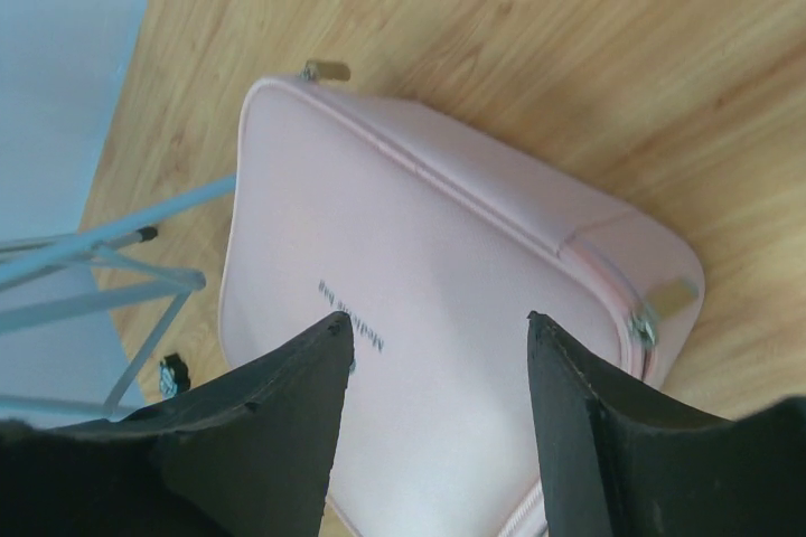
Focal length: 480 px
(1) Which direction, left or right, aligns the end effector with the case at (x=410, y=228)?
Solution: Left
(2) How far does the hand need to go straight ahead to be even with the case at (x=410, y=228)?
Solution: About 2.7 in
